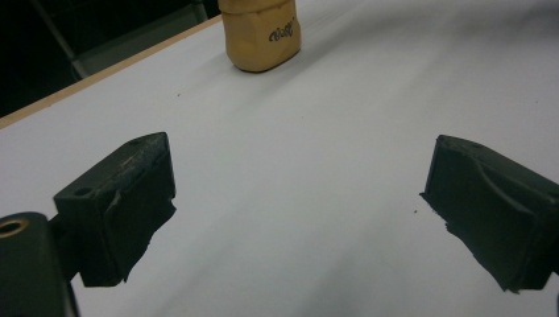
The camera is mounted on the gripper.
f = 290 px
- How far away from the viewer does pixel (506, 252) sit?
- Around 66 mm.
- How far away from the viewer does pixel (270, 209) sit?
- That's 172 mm.
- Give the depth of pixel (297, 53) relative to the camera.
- Looks like 324 mm.
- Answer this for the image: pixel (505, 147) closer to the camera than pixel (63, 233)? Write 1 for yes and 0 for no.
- 0
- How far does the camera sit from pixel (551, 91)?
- 204 mm, roughly.
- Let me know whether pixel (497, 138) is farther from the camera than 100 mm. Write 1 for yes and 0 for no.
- 1
